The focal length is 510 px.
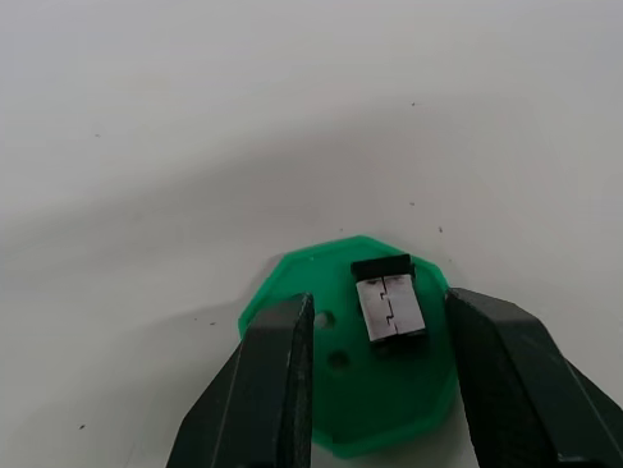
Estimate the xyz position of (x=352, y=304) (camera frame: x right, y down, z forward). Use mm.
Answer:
(9, 16, 110)

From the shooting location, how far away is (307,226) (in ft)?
0.437

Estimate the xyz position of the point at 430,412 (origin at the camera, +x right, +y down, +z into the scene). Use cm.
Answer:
(2.3, 3.5, 9.6)

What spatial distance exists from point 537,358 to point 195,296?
8.2cm

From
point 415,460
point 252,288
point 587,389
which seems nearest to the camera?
point 587,389

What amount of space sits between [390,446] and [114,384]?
0.063 meters

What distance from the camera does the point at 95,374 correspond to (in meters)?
0.115

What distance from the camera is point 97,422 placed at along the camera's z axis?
4.26 inches

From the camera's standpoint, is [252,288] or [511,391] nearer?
[511,391]

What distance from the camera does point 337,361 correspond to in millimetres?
103

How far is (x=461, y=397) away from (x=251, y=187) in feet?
0.261

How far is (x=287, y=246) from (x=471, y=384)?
0.062 metres

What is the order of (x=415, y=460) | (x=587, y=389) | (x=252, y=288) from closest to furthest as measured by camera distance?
1. (x=587, y=389)
2. (x=415, y=460)
3. (x=252, y=288)

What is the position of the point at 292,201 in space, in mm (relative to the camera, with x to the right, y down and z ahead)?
(-5, -9, 139)

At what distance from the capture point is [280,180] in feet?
0.473

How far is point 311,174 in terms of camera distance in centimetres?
14.4

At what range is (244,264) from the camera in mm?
128

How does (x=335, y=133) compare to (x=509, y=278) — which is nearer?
(x=509, y=278)

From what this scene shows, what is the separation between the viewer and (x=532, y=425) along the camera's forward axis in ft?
0.195

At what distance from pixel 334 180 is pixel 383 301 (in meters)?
0.047

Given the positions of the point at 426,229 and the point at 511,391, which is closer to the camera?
the point at 511,391

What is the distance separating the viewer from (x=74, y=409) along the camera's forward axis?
11.1 centimetres

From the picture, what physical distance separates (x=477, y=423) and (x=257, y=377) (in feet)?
0.125
